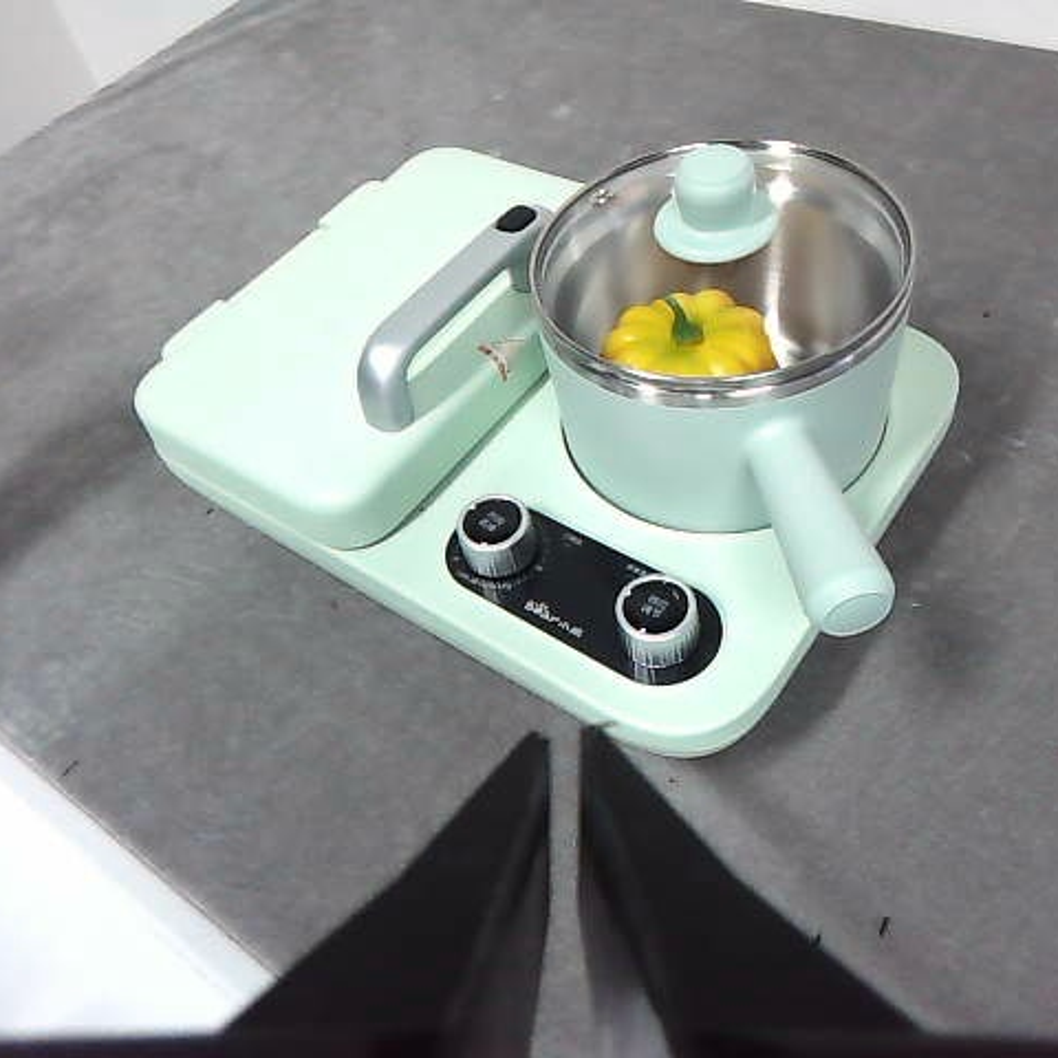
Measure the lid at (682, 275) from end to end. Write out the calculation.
Actual span: about 15.3 cm
Endpoints: (535, 292), (914, 250)
Span in pixels = sqrt((914 - 535)^2 + (292 - 250)^2) = 381 px
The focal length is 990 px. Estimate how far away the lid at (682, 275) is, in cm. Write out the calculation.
Depth = focal length * actual span / span in pixels = 990 * 15.3 / 381 = 39.8 cm
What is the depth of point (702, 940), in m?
0.076
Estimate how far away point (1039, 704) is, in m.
0.424
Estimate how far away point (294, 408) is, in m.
0.475
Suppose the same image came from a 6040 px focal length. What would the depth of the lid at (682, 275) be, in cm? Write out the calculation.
Depth = focal length * actual span / span in pixels = 6040 * 15.3 / 381 = 242.6 cm
